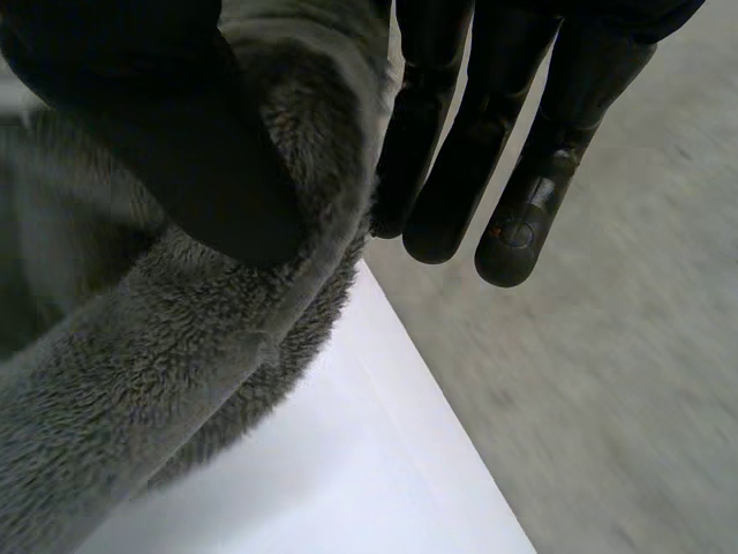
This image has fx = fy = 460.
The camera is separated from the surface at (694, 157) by 529mm.
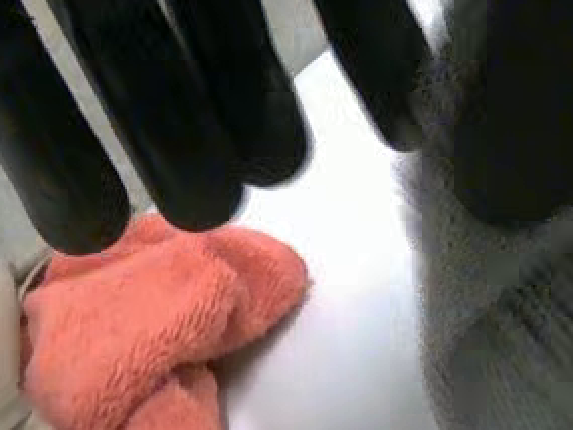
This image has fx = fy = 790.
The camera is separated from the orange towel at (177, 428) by 225mm.
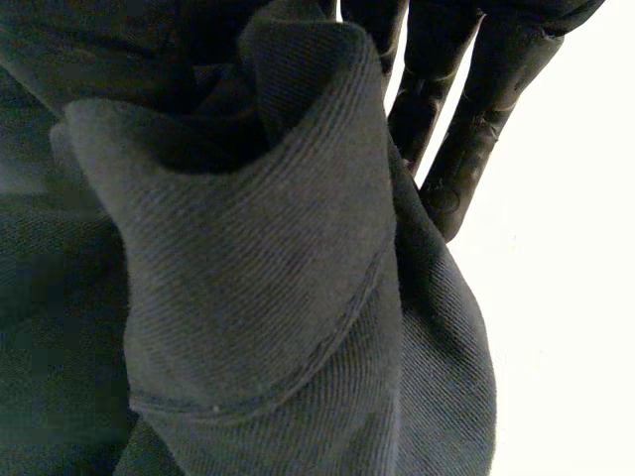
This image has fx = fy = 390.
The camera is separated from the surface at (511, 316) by 437mm.
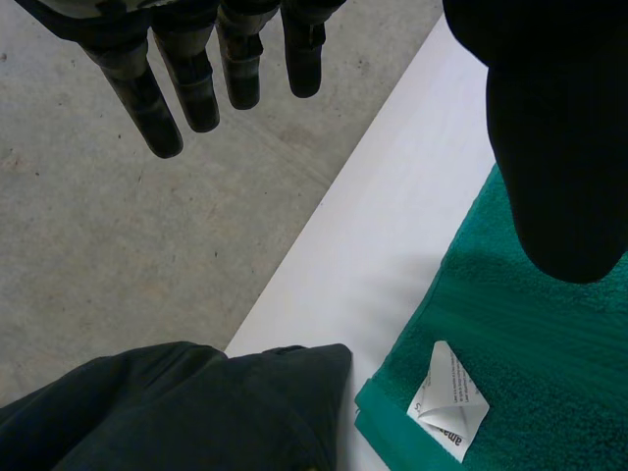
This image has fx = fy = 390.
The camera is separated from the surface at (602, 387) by 154mm.
